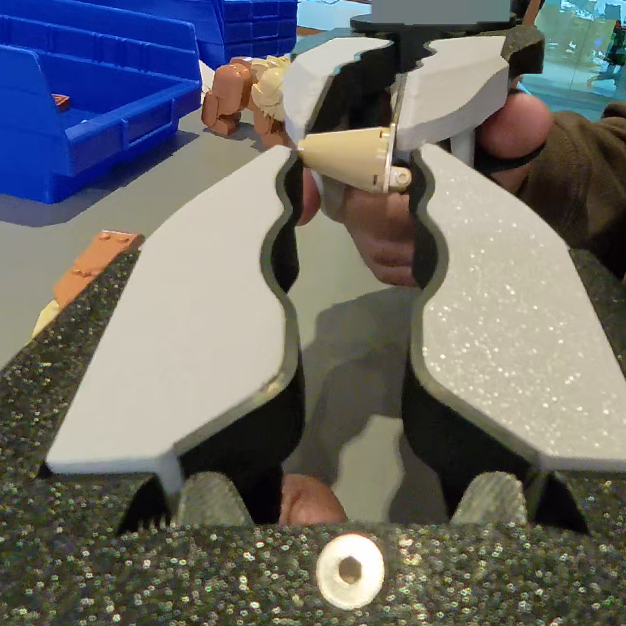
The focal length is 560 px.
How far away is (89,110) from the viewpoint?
1.736 ft

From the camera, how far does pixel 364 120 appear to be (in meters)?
0.20

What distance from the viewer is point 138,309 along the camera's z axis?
8.6cm

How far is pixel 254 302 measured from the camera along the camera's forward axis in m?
0.09

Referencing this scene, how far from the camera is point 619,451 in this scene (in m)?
0.07

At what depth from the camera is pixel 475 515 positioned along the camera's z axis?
2.45 inches

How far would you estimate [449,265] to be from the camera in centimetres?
8.9

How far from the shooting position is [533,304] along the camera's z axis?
0.08 meters

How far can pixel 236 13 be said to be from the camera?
652mm

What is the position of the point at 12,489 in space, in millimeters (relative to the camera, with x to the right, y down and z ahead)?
(-32, 17, 68)
